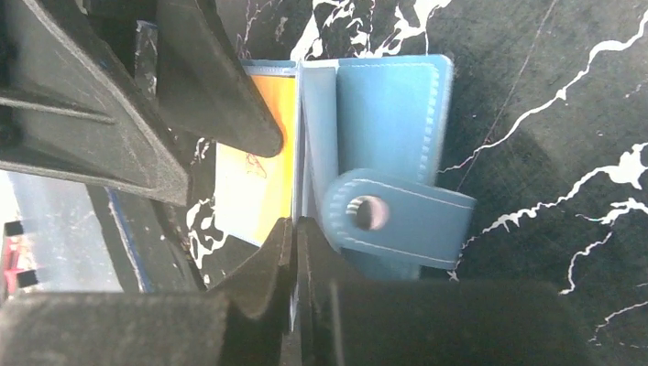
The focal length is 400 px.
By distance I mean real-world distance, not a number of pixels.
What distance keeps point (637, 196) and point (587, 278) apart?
0.030m

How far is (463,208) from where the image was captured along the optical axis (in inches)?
4.71

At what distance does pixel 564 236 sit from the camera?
134mm

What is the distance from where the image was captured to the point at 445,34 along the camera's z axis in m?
0.150

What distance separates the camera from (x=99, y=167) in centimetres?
13.2

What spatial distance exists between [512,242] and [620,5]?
8.0cm

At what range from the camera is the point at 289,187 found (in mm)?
183

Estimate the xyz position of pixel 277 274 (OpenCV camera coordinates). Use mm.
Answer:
(-11, 21, 89)

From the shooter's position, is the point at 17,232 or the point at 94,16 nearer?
the point at 94,16

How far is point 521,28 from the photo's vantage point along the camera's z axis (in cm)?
13.4

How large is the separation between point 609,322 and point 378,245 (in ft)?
0.263

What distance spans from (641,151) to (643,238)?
0.083ft

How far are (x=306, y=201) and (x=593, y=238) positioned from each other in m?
0.092

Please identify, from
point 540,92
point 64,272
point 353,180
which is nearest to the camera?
point 353,180

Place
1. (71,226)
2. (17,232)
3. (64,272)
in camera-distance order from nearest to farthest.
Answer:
1. (71,226)
2. (64,272)
3. (17,232)

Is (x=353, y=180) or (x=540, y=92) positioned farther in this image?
(x=540, y=92)

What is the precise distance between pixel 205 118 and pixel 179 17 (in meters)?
0.049

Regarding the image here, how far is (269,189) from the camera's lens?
0.195 metres

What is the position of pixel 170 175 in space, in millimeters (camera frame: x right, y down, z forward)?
(-50, -3, 126)

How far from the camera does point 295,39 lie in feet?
0.661

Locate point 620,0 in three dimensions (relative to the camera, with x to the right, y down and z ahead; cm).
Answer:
(8.5, -5.2, 11.6)

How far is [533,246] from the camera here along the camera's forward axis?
14.0 cm

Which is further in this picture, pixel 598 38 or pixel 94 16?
pixel 94 16
